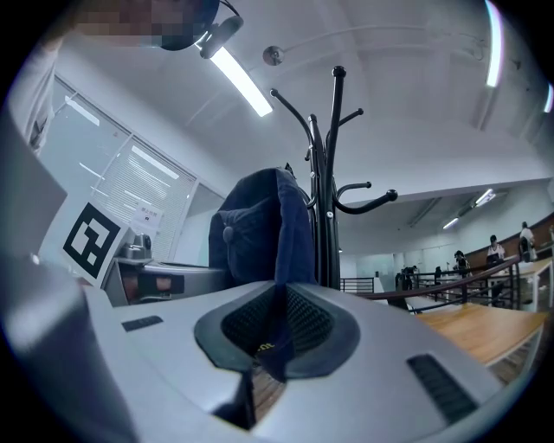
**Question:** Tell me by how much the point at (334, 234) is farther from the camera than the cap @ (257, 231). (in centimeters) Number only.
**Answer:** 9

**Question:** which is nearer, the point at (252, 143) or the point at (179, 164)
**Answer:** point at (179, 164)

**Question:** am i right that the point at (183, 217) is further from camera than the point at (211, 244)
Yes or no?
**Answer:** yes

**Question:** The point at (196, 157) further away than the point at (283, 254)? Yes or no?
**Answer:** yes

